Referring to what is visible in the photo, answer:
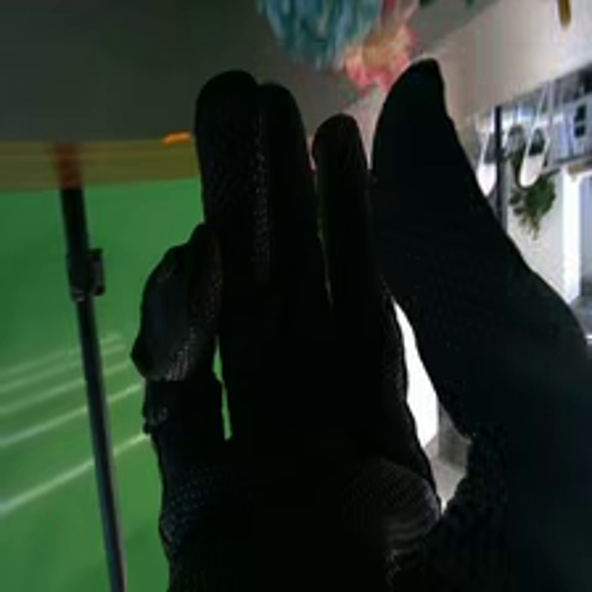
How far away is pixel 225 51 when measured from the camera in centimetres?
18.3

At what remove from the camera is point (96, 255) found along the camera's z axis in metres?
0.35

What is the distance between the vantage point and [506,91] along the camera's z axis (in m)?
0.34

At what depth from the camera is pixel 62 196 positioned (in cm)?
33.1

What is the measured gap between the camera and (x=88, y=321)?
0.34 m

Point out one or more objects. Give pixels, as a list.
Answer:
- blue flower (321, 27)
- pink flower (381, 54)

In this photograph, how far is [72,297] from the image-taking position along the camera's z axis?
1.098 feet

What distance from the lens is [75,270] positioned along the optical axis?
33.3 cm
